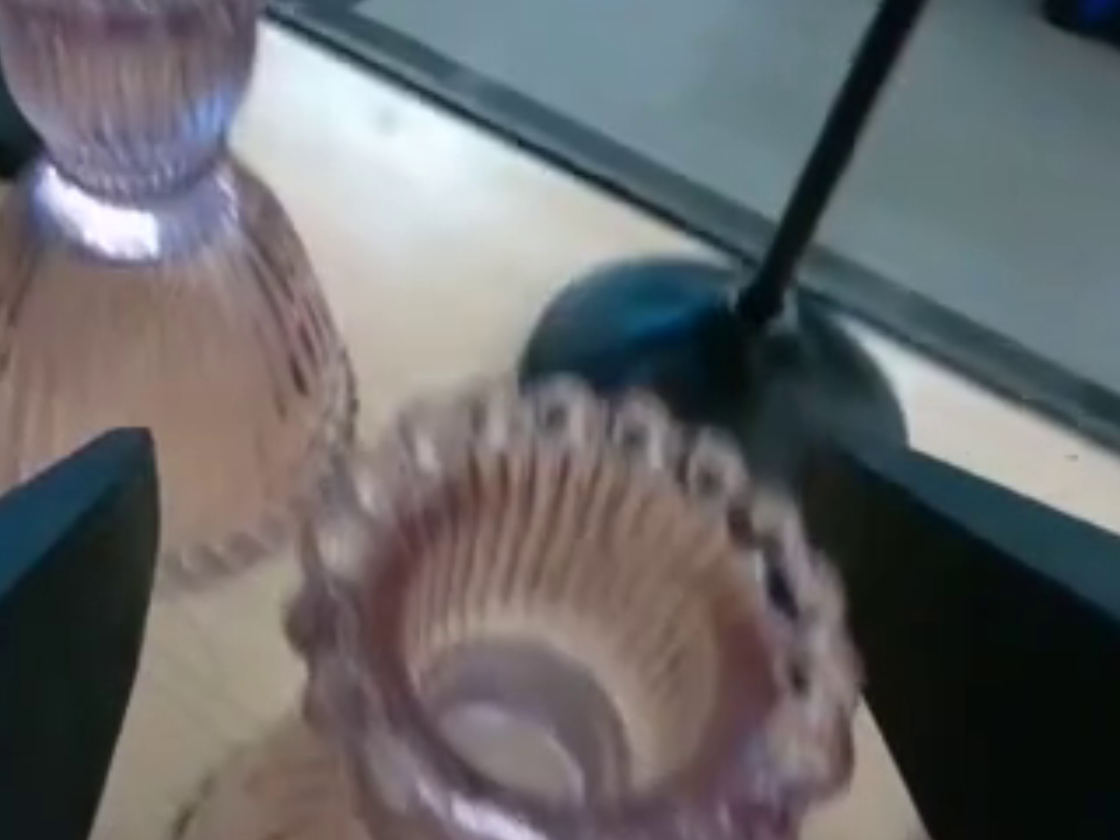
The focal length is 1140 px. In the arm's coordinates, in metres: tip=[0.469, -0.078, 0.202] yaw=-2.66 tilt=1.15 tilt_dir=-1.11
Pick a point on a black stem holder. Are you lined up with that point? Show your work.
Black stem holder: pixel (691, 334)
Going straight down, the gripper lands at: (458, 784)
Offset right in the image ≈ 0.041 m
Offset up in the image ≈ 0.068 m
Image right, in the arm's axes = (cos(yaw), sin(yaw)) = (cos(-2.66), sin(-2.66)) = (-0.886, -0.463)
Image up, in the arm's axes = (-sin(yaw), cos(yaw)) = (0.463, -0.886)
Move = offset right * image right + offset up * image up = 0.041 * (-0.886, -0.463) + 0.068 * (0.463, -0.886) = (-0.005, -0.079) m
Goal = tip + move = (0.469, -0.078) + (-0.005, -0.079) = (0.464, -0.157) m
Distance to move = sqrt((-0.005)^2 + (-0.079)^2) = 0.079 m
Lined up (within 0.02 m)? 0.079 >= 0.02, so no
